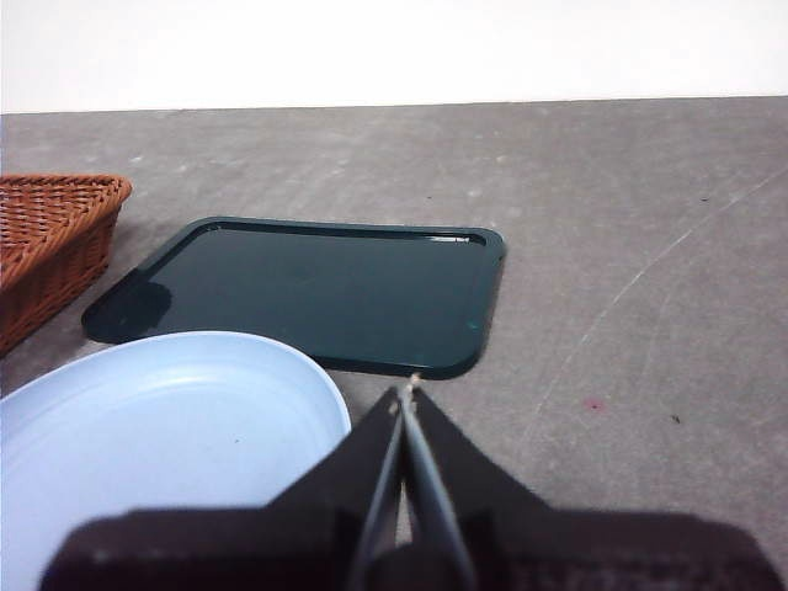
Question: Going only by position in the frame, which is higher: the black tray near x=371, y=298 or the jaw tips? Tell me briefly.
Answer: The black tray near x=371, y=298 is higher in the frame.

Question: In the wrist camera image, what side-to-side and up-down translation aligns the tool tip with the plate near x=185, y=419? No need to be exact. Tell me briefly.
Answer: 12 centimetres to the left and 10 centimetres down, roughly.

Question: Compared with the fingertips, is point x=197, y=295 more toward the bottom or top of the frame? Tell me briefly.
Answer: Point x=197, y=295 is nearer the top of the frame than the fingertips.

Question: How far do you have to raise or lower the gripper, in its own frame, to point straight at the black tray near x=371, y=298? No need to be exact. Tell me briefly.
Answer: Move the gripper 6 centimetres down.

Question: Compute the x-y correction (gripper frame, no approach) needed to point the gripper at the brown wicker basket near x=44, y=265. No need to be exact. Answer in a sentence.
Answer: The gripper should go 22 centimetres to the left and 4 centimetres down.

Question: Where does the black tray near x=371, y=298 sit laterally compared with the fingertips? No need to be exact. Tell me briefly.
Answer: Close to 2 centimetres to the left.

